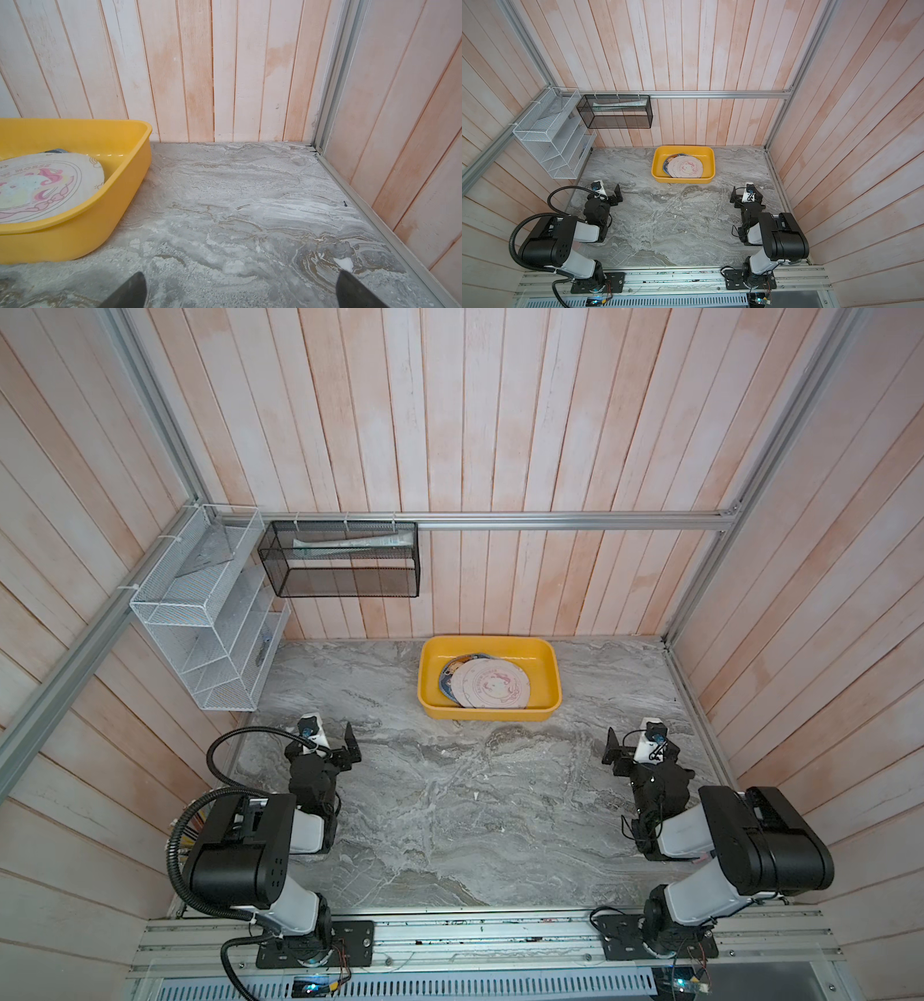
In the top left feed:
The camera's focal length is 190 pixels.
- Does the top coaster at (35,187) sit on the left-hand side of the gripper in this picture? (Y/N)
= Y
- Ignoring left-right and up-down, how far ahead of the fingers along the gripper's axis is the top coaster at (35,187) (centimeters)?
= 17.5
